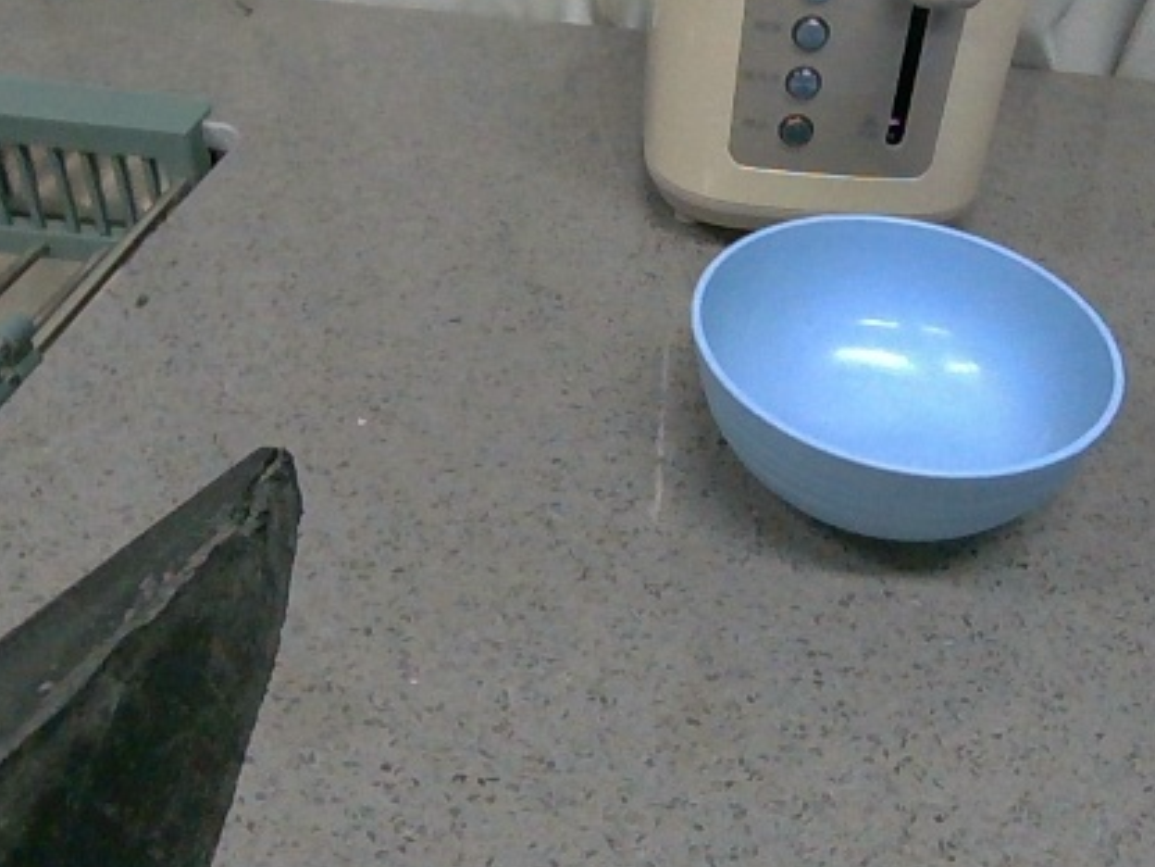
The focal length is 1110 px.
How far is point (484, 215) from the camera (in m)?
0.51
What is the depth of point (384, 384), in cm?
40.8
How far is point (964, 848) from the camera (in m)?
0.27
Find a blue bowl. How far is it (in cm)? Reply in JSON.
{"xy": [906, 379], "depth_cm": 41.3}
